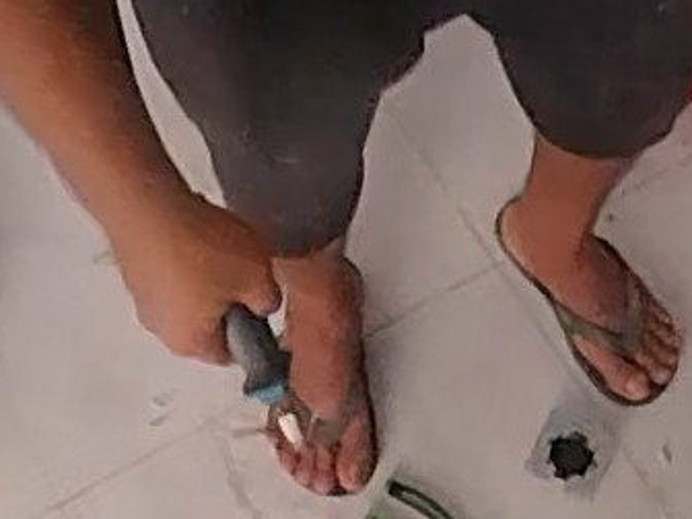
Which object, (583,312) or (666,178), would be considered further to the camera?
(666,178)

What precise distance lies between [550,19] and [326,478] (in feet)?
1.649

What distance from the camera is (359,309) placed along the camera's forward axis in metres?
1.289

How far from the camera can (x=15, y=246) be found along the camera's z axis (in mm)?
1467

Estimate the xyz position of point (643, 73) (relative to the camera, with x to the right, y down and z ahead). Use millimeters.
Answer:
(250, -157, 1044)

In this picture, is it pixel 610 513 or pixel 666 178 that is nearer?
pixel 610 513

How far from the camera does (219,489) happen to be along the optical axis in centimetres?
129.5

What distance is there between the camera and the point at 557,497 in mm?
1260

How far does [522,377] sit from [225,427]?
318 millimetres

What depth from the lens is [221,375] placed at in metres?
1.344

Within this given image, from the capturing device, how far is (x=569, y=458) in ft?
4.138

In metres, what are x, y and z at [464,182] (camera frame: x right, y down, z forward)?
(0.129, -0.084, 1.352)

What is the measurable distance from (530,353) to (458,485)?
164mm

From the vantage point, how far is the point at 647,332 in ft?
4.225

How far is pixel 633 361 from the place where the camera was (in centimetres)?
127.3

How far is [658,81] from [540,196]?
0.175m

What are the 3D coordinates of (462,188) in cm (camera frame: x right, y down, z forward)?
(12.6, -7.7, 135.1)

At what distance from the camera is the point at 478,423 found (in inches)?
50.53

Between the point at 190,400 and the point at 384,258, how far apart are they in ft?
0.857

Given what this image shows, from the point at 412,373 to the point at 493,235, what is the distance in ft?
0.601
